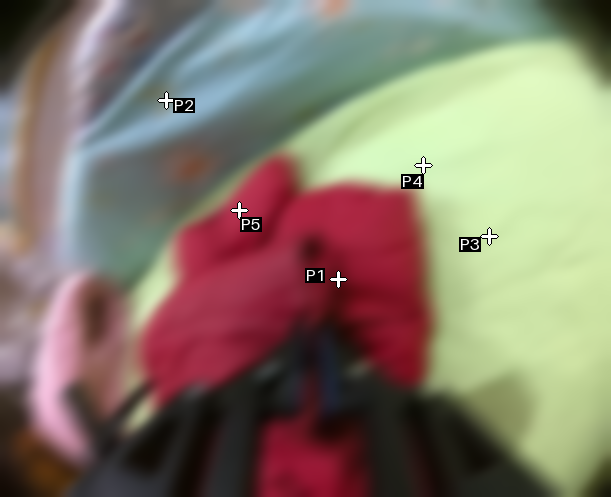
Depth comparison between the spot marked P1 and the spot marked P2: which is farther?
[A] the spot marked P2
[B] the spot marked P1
[A]
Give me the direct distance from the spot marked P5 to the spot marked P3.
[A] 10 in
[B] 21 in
[A]
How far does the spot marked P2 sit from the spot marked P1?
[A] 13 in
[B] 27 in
[A]
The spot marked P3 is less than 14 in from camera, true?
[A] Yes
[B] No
[A]
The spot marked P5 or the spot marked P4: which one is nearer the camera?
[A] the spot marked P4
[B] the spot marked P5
[A]
